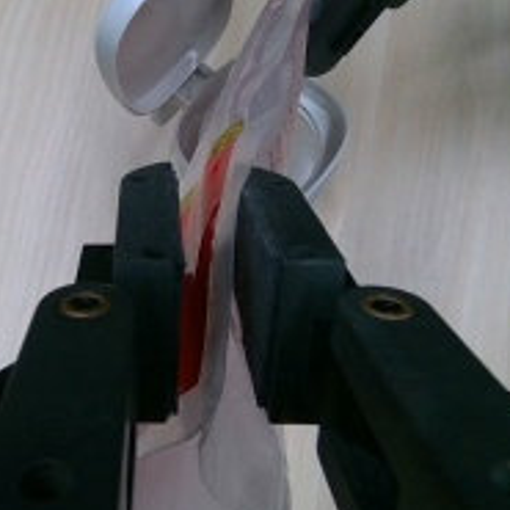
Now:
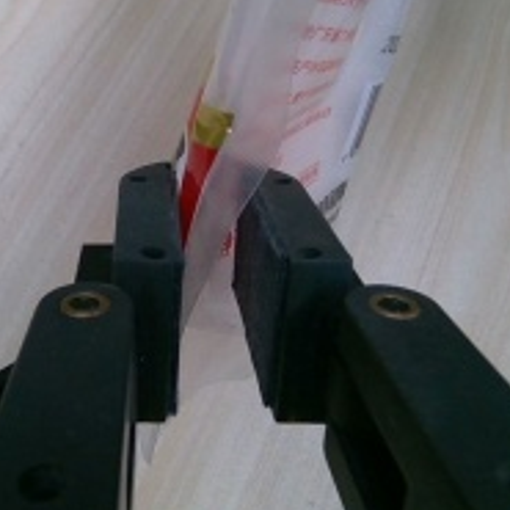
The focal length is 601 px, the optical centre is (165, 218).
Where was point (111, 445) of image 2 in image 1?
on the gripper
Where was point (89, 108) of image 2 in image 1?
hidden
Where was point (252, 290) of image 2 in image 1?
on the gripper
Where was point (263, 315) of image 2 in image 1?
on the gripper
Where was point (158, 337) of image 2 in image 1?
on the gripper
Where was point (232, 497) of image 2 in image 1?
out of view
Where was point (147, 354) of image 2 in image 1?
on the gripper
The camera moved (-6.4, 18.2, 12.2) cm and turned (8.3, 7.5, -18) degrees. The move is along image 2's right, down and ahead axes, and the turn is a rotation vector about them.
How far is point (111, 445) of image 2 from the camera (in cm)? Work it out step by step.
Match in image 1: it moves with the camera, so can't triangulate
Estimated depth ~ 5.5 cm
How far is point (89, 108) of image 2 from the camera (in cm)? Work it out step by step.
Match in image 1: hidden, so can't triangulate
Estimated depth ~ 21.8 cm
